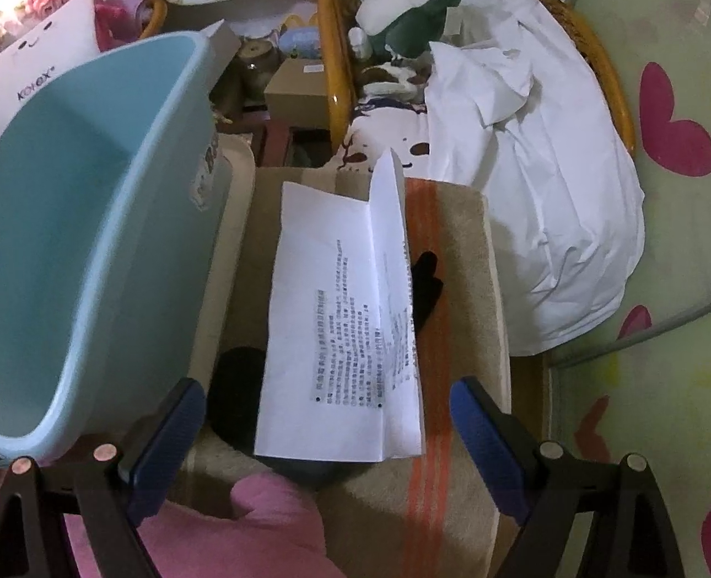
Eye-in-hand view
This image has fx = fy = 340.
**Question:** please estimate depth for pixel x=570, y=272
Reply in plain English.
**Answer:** 47.5 cm, roughly.

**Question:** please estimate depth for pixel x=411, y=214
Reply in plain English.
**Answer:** About 30.8 cm.

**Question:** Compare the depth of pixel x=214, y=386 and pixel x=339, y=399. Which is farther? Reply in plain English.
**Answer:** Pixel x=214, y=386 sits farther back.

